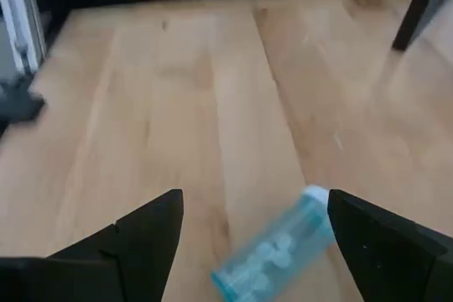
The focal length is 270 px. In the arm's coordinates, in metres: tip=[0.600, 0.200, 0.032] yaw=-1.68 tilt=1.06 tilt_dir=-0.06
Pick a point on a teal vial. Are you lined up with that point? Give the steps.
Teal vial: pixel (278, 250)
Spot straight below the gripper: (259, 232)
Offset right in the image ≈ 0.009 m
Offset up in the image ≈ -0.009 m
Image right, in the arm's axes = (cos(yaw), sin(yaw)) = (cos(-1.68), sin(-1.68)) = (-0.109, -0.994)
Image up, in the arm's axes = (-sin(yaw), cos(yaw)) = (0.994, -0.109)
Move = offset right × image right + offset up × image up = 0.009 × (-0.109, -0.994) + (-0.009) × (0.994, -0.109) = (-0.010, -0.008) m
Target = tip + move = (0.600, 0.200) + (-0.010, -0.008) = (0.590, 0.192) m
Distance to move = √((-0.010)² + (-0.008)²) = 0.013 m
Lined up (within 0.02 m)? 0.013 < 0.02, so yes
